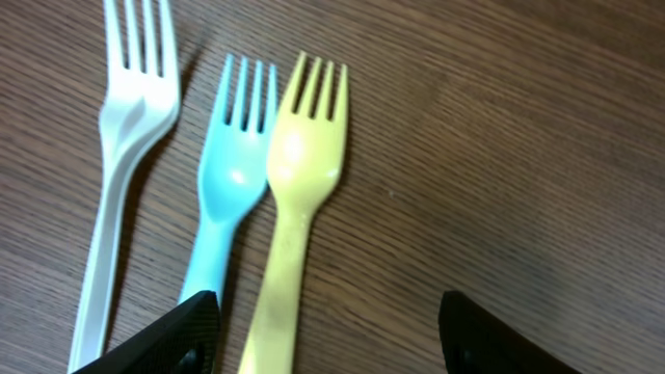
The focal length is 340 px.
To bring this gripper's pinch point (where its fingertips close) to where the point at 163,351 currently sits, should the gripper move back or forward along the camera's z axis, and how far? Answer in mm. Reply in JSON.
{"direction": "back", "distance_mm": 30}

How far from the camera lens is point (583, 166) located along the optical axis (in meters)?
0.128

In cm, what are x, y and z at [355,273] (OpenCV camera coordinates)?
(0.9, 3.3, 12.9)

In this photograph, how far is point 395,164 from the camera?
5.03 inches

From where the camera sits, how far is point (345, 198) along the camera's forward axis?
12.8cm

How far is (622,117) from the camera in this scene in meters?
0.128

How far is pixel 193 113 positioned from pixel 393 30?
0.081 meters

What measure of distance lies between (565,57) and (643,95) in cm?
3.3

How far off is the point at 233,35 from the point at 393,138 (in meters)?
0.071

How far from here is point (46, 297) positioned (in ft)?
0.421

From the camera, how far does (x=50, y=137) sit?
0.126 meters

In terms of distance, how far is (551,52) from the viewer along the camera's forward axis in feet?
0.416

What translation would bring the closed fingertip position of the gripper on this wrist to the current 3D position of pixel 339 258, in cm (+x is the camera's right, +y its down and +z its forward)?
(0.3, -0.7, 3.3)

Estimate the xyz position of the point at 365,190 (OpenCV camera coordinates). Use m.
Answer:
(0.012, 0.001, 0.128)

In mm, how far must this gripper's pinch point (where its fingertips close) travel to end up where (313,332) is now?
41

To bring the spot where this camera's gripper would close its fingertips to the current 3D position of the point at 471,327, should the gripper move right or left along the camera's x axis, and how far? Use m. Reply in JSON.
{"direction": "right", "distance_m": 0.032}

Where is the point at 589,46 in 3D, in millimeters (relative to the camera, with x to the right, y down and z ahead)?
(98, -54, 127)

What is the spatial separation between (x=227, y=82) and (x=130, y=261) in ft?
0.254

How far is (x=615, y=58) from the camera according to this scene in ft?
0.416

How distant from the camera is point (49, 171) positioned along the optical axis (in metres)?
0.127

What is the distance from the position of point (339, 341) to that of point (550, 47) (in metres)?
0.138

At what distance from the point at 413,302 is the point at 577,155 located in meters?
0.085
